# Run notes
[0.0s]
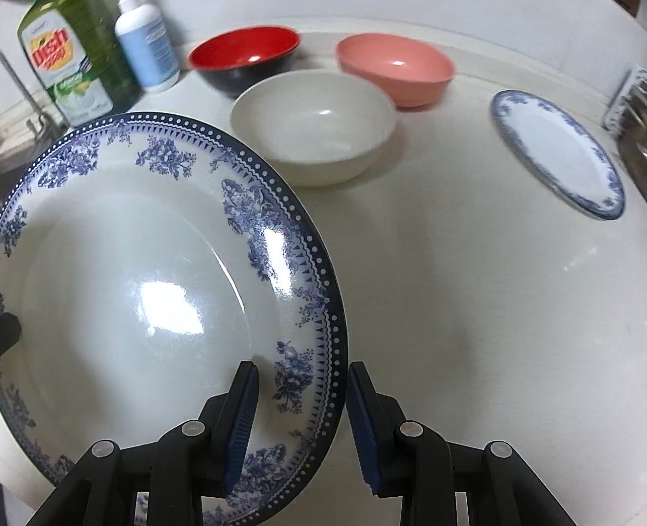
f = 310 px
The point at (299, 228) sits 11.7 centimetres from the camera.
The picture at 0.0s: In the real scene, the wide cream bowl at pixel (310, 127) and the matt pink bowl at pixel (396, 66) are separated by 15.1 centimetres, point to point.
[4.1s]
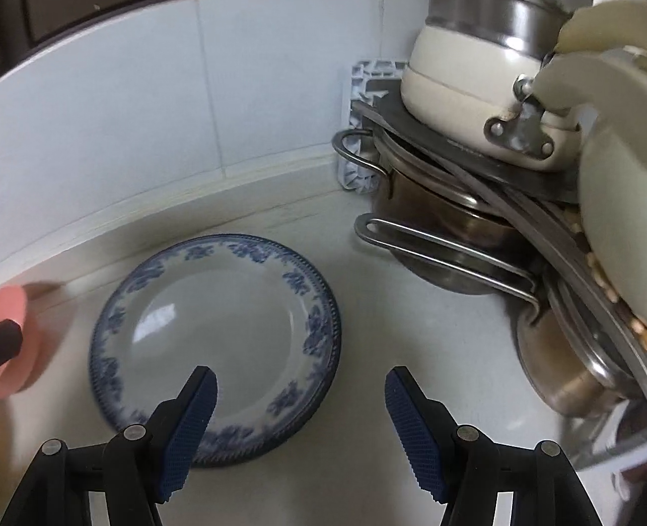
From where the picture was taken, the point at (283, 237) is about 31.4 centimetres away.
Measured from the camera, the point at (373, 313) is 25.5 centimetres away.
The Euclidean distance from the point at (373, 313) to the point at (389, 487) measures 14.0 centimetres.
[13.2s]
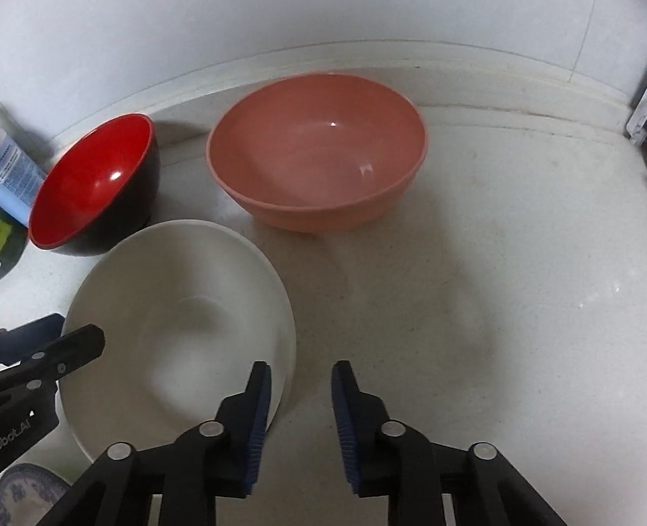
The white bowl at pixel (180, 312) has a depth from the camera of 16.5 centimetres.
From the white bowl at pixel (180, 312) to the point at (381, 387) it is 12.0 centimetres.
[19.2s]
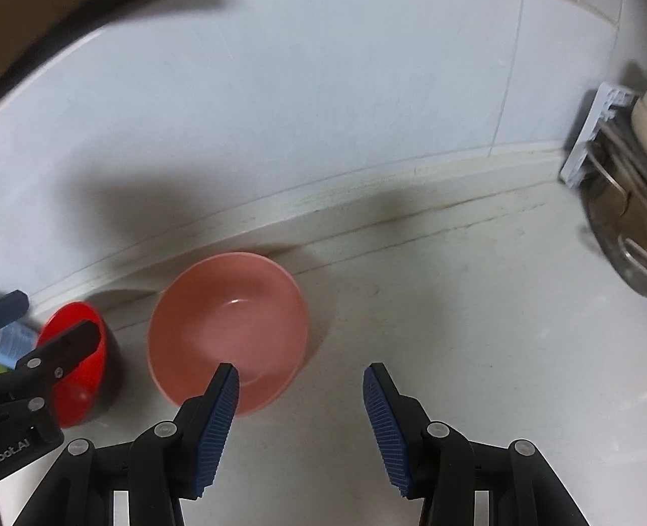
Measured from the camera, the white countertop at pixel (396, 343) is 23.7 centimetres away.
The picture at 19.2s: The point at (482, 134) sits 25.2 centimetres from the camera.
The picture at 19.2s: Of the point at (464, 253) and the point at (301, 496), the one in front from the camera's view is the point at (301, 496).
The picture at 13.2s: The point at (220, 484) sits 5.7 centimetres from the camera.
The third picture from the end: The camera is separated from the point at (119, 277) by 27.1 centimetres.
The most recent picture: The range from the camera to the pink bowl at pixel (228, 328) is 24.2 centimetres.
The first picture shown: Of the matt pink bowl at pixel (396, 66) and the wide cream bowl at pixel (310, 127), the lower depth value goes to the wide cream bowl.
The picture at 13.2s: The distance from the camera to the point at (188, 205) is 21.1 centimetres.
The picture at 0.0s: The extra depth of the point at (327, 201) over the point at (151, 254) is 11.1 centimetres.
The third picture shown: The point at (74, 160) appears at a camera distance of 18.2 centimetres.
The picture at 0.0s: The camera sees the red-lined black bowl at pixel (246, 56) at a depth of 30.0 centimetres.
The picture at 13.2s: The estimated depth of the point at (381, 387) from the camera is 14.5 centimetres.
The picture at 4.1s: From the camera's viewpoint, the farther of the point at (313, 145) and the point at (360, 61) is the point at (313, 145).
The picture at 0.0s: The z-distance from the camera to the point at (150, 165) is 11.8 centimetres.
